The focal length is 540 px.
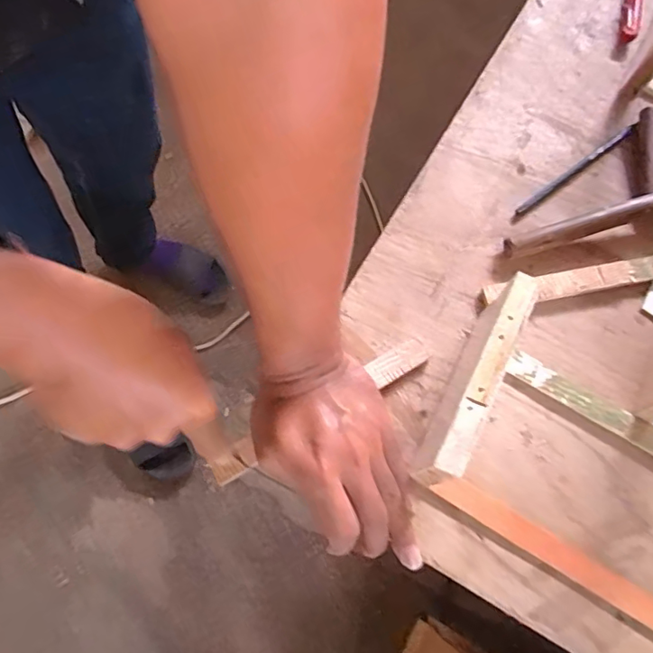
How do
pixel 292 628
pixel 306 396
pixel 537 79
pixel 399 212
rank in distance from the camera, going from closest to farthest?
pixel 306 396, pixel 399 212, pixel 537 79, pixel 292 628

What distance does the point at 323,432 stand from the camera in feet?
1.20

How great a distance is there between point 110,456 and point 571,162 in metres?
0.97

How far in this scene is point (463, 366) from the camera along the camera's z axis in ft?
1.43

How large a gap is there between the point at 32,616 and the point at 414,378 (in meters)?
0.94

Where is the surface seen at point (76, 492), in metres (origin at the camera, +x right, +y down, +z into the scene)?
(-0.494, 0.327, 1.062)

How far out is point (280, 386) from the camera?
1.235 ft

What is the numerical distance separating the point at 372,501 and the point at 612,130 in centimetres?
41.3

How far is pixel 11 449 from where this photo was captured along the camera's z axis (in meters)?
1.08

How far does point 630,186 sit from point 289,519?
833 mm

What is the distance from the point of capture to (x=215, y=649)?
0.96 meters

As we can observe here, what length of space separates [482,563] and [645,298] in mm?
261

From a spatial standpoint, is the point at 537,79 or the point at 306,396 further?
the point at 537,79

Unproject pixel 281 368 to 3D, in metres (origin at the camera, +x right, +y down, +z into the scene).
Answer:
(-0.031, 0.029, 0.371)

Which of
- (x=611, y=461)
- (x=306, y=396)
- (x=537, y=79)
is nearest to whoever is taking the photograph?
(x=306, y=396)

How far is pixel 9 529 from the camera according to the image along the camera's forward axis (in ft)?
3.39

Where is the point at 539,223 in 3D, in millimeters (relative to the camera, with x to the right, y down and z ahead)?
(189, -92, 477)

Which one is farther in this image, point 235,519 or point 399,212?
point 235,519

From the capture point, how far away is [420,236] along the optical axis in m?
0.47

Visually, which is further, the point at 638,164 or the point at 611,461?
the point at 638,164

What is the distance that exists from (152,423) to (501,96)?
442mm

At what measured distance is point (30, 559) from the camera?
1.01 m

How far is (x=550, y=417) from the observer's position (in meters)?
0.42
